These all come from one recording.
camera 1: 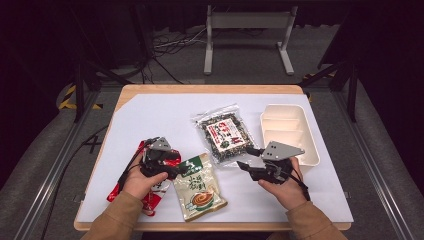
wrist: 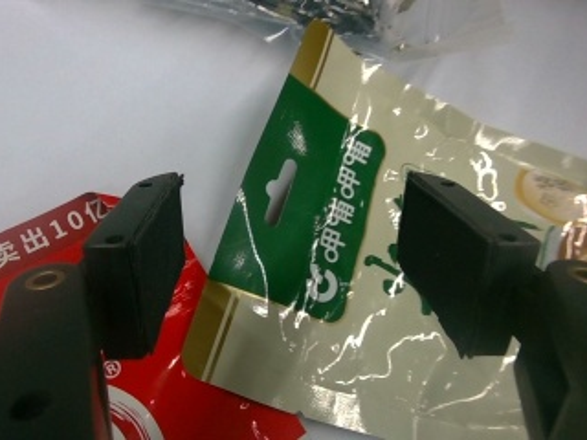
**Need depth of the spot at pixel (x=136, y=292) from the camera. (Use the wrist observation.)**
2.9 in

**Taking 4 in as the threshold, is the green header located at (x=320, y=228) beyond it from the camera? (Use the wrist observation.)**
yes

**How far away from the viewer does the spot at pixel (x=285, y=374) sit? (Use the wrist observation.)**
5.0 in

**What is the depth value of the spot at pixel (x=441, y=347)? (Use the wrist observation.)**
5.8 in

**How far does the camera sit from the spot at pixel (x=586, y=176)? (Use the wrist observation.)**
7.2 in

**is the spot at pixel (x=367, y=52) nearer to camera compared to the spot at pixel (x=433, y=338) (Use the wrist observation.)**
no

